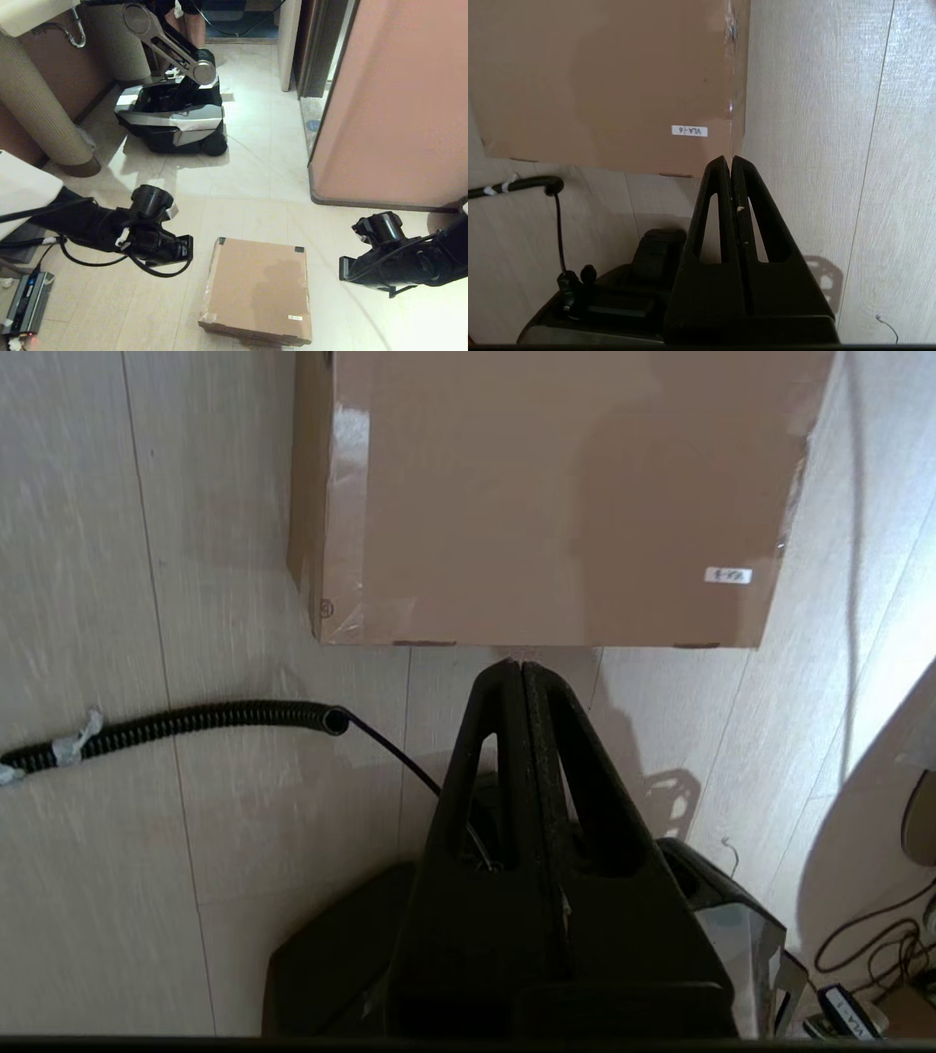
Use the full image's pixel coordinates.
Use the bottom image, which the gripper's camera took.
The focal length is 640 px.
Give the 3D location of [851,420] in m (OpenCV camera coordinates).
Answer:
(0.356, -0.262, 0.590)

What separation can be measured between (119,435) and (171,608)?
12.3cm

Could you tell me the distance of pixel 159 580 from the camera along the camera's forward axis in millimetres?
474

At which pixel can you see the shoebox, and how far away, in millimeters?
(561, 498), 399 millimeters

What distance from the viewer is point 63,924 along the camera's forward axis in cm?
57.4

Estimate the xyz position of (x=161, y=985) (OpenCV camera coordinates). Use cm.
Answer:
(-31.5, 29.0, 63.8)

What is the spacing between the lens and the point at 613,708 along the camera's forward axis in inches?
26.11

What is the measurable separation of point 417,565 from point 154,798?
1.095 feet

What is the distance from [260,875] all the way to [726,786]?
0.547 m

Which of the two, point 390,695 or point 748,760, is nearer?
point 390,695

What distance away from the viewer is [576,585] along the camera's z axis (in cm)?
42.3

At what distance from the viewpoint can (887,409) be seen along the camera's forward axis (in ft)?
1.959

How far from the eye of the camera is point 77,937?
1.920 ft

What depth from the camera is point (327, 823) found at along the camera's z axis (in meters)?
0.619

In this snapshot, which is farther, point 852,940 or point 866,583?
point 852,940

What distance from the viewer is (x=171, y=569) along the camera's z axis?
473 mm

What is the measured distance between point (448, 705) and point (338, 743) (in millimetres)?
113

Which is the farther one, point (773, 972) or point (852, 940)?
point (852, 940)
